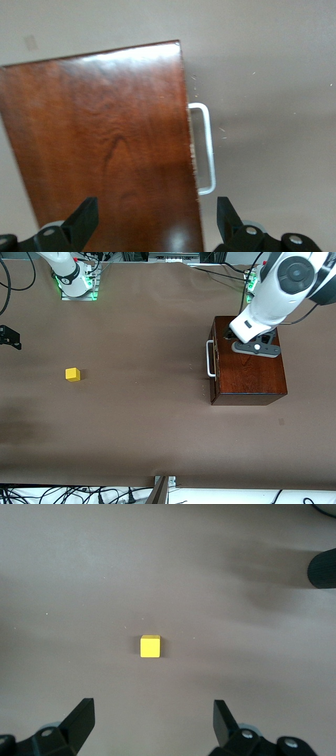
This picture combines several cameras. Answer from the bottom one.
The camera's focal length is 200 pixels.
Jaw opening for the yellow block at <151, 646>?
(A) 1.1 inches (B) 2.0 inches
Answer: B
